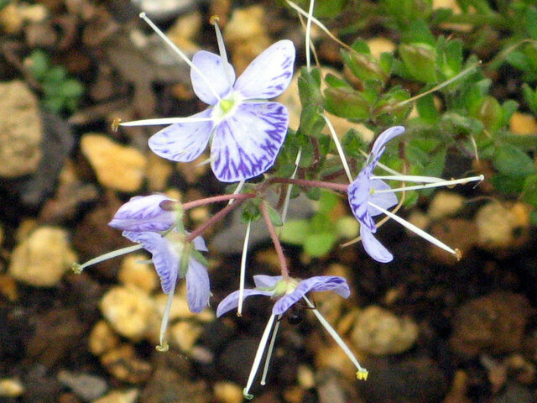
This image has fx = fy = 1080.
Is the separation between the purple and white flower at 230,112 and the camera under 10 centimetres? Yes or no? yes
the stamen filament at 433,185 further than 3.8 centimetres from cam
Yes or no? yes
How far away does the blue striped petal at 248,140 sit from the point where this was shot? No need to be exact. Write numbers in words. seven centimetres
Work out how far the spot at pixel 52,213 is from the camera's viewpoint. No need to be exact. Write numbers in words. eleven centimetres
